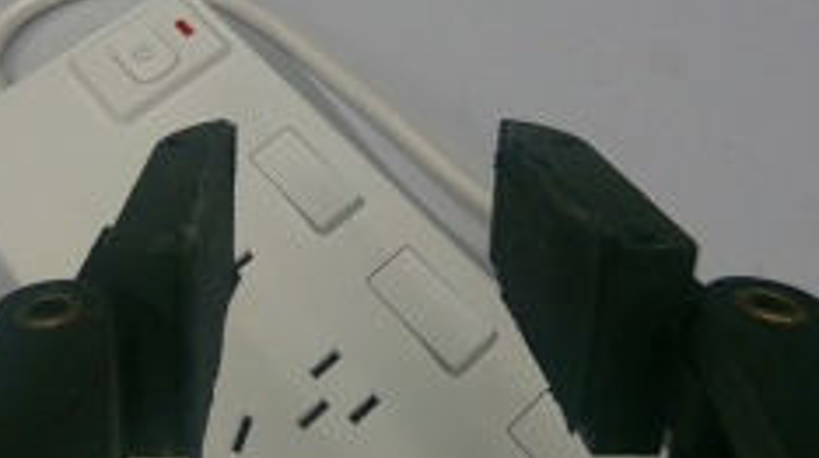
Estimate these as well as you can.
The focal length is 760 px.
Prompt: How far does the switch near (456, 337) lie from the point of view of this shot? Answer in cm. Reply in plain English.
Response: The camera is separated from the switch near (456, 337) by 16.7 cm.

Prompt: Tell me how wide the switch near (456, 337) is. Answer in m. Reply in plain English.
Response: The switch near (456, 337) has a width of 0.013 m.

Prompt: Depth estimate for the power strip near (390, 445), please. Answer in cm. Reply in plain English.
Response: Looking through the camera, the power strip near (390, 445) is about 15.7 cm away.

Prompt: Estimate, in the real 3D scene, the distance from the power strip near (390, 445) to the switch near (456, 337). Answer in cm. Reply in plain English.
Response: A string stretched from the power strip near (390, 445) to the switch near (456, 337) would measure 2.7 cm.

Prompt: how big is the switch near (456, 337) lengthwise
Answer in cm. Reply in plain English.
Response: The estimated length of the switch near (456, 337) is 2.8 cm.

